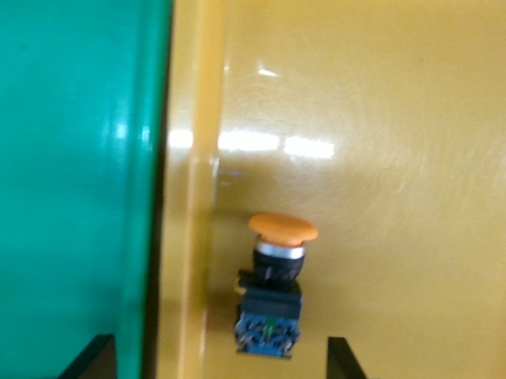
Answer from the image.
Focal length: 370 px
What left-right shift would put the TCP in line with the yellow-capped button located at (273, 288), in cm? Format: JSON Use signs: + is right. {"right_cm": 2.5}
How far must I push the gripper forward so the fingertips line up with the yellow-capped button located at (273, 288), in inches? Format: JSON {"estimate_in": 1.8}
